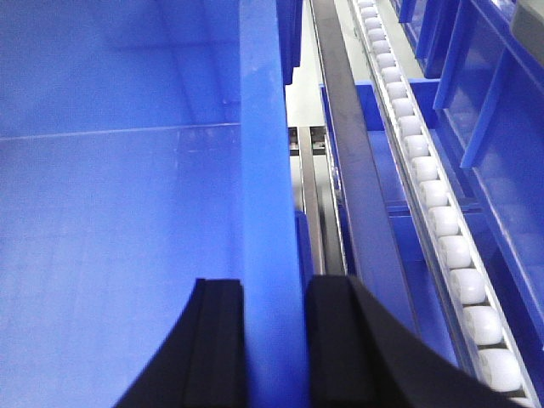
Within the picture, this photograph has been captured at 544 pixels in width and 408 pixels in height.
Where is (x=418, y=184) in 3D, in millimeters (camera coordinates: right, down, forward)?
(156, -9, 445)

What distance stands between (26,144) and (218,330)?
31.8 cm

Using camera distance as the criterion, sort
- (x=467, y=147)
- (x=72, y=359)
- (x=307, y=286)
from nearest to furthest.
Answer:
1. (x=307, y=286)
2. (x=72, y=359)
3. (x=467, y=147)

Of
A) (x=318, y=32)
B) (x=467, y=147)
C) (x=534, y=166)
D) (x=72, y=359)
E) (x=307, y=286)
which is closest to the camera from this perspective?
(x=307, y=286)

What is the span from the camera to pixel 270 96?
0.175 metres

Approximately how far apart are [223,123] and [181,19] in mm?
101

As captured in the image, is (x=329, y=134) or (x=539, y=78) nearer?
(x=539, y=78)

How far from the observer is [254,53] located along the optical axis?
0.199m

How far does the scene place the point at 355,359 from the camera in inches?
3.21

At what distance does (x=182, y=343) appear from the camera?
0.274 feet

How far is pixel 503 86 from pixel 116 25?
312 mm

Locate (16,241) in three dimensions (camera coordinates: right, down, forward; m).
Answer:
(-0.180, 0.035, 0.301)

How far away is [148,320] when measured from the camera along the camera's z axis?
26.5cm

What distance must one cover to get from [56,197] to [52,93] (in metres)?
0.076

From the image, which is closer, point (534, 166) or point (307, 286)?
point (307, 286)

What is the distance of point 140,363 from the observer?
26.1cm

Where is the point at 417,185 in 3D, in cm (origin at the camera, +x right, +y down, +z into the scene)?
(15.5, -0.7, 44.5)

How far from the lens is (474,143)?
1.422 feet

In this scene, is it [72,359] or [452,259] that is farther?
[452,259]

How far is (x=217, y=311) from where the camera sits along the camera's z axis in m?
0.094

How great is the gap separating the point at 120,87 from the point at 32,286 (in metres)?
0.147

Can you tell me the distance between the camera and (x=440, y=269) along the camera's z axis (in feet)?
1.259

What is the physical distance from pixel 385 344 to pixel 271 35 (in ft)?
0.559
